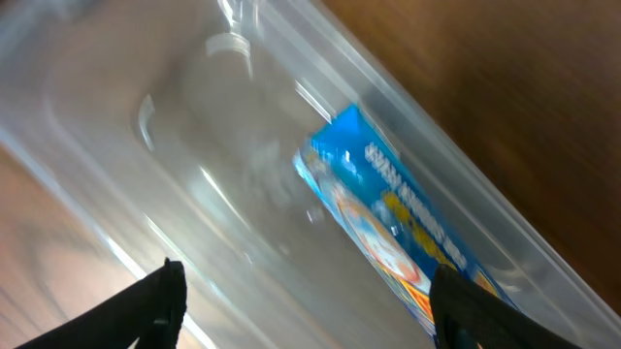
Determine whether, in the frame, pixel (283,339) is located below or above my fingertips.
below
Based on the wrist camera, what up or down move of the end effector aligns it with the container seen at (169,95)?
up 2.8 cm
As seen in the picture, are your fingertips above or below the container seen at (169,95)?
below
